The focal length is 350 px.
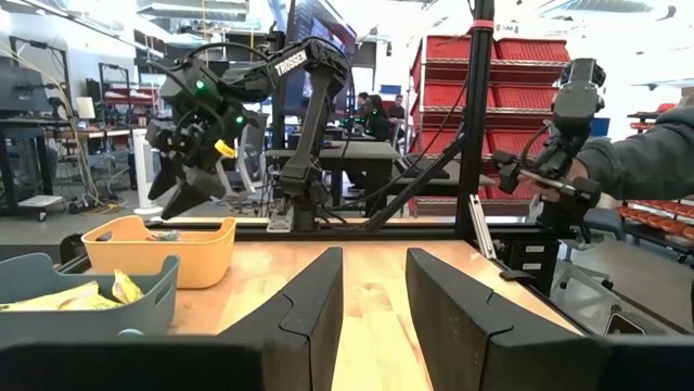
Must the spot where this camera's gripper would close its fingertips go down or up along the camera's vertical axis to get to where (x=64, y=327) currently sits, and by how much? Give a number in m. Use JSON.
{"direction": "down", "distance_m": 0.098}

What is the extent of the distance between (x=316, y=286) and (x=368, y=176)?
4.101ft

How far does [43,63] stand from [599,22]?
6419 mm

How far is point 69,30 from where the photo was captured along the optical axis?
4.259 metres

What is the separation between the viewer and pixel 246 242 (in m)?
0.740

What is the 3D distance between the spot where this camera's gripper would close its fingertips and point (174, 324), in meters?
0.433

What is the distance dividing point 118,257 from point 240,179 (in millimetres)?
2648

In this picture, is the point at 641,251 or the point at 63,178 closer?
the point at 641,251

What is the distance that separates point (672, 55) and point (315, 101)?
4943 millimetres

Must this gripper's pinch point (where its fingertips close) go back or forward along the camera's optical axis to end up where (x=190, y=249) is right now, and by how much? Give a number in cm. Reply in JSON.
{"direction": "forward", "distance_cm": 39.5}

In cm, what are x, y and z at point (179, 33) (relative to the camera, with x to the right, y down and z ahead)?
(-236.9, -230.8, 484.9)

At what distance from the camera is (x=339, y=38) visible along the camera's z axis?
1.465 m

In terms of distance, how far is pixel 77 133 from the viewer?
3.779 metres

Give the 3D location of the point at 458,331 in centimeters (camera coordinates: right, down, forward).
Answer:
(2.1, 2.6, 6.9)

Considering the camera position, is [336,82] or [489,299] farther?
[336,82]

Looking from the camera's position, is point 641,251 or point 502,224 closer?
point 502,224

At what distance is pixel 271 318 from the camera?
0.203 feet

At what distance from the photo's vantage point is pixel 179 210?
0.537 m

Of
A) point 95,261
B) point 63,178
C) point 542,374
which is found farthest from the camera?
point 63,178

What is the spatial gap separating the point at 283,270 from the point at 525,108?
2.937m

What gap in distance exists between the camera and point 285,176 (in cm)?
73.7

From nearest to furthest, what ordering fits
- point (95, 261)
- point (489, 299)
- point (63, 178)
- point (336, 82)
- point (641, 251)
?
point (489, 299), point (95, 261), point (336, 82), point (641, 251), point (63, 178)

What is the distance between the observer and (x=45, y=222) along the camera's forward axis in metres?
3.340

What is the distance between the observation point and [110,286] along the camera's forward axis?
0.449m

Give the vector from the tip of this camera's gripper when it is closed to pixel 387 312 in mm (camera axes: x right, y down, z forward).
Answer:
(43, 139, 382)

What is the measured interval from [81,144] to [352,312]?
4545 mm

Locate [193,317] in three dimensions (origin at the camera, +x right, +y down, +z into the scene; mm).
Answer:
(-206, 156, 461)
